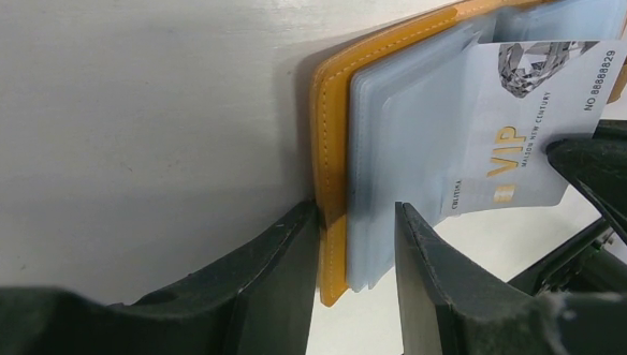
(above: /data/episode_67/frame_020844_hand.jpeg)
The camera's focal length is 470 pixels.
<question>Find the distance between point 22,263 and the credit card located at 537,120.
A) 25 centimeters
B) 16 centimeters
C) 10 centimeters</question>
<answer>B</answer>
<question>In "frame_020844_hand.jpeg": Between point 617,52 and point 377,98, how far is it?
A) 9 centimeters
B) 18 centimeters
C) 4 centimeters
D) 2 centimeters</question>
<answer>A</answer>
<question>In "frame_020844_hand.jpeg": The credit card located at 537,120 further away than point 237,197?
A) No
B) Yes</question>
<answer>B</answer>
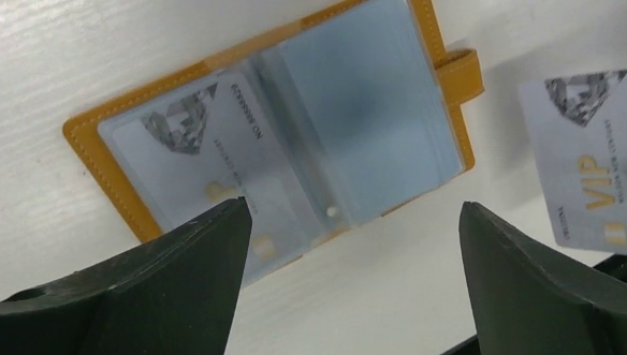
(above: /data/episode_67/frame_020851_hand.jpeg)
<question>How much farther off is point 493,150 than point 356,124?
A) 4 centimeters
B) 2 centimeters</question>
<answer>A</answer>
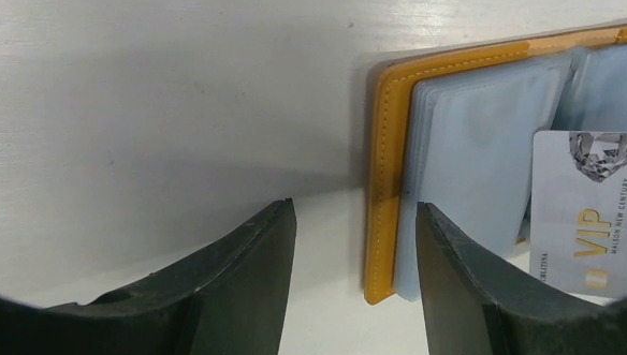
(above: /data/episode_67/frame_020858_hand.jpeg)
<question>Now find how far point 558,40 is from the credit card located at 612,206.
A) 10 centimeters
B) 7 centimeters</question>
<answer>B</answer>
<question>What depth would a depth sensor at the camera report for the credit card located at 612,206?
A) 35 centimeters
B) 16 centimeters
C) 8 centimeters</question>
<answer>B</answer>
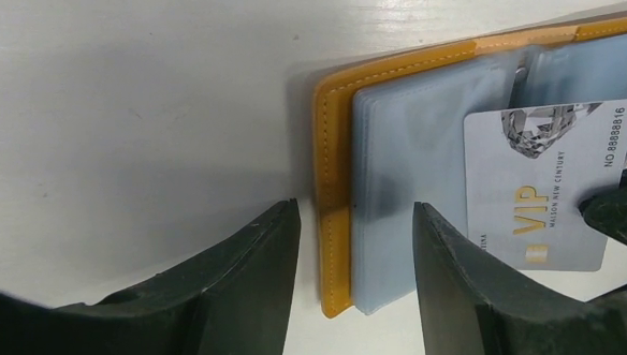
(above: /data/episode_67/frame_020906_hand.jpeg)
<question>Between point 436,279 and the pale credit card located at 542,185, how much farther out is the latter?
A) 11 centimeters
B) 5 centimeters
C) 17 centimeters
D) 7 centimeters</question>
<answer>D</answer>
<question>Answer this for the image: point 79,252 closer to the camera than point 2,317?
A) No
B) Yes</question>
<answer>A</answer>
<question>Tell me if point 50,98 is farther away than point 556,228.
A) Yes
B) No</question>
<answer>B</answer>
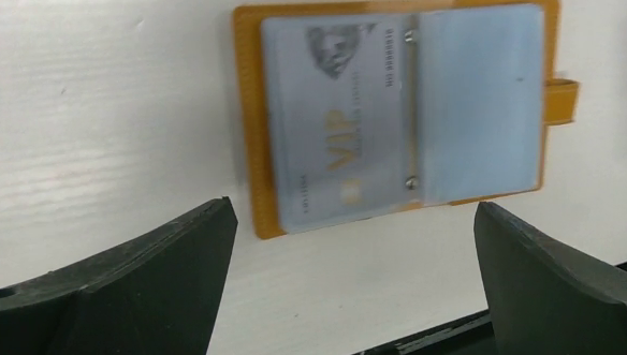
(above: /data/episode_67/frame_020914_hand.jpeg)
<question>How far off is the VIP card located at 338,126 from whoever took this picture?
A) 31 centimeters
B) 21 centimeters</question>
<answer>B</answer>
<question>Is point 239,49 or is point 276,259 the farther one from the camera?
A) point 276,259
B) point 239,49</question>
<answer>A</answer>
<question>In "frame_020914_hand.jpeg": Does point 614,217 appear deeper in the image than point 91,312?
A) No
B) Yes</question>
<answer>B</answer>
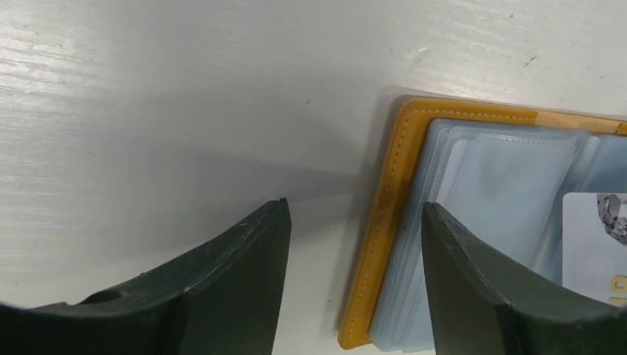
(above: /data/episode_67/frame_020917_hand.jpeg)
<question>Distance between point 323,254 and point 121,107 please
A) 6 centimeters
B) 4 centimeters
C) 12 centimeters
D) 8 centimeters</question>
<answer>D</answer>
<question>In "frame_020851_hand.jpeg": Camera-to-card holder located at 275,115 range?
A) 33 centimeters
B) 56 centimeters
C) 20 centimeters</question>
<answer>C</answer>
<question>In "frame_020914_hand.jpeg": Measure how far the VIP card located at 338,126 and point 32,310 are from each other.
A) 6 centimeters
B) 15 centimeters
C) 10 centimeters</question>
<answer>B</answer>
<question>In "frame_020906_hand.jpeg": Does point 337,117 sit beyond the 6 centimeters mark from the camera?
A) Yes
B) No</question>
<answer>A</answer>
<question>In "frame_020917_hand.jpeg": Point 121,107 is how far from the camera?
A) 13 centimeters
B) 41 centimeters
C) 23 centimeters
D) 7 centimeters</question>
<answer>A</answer>
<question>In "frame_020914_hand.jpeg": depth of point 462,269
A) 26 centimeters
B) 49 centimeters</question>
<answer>A</answer>
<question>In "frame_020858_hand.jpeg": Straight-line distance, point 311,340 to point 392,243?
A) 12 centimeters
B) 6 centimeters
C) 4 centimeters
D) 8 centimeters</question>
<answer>B</answer>
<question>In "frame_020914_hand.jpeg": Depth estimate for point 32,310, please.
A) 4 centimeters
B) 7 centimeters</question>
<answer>B</answer>
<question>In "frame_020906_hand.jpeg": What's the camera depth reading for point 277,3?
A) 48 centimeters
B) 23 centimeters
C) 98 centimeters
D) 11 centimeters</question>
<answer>D</answer>
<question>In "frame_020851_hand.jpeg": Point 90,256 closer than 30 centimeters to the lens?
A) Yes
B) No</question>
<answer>A</answer>
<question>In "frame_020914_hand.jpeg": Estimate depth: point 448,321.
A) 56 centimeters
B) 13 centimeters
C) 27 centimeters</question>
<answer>C</answer>
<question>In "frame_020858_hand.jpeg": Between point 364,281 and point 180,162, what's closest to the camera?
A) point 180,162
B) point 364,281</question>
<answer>A</answer>
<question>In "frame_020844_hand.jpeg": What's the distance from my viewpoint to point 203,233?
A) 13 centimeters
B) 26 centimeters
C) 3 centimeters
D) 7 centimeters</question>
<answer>A</answer>
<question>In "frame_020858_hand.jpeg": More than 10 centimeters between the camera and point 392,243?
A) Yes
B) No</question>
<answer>A</answer>
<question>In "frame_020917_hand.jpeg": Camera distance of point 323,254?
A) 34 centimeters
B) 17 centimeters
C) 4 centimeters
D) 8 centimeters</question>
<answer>B</answer>
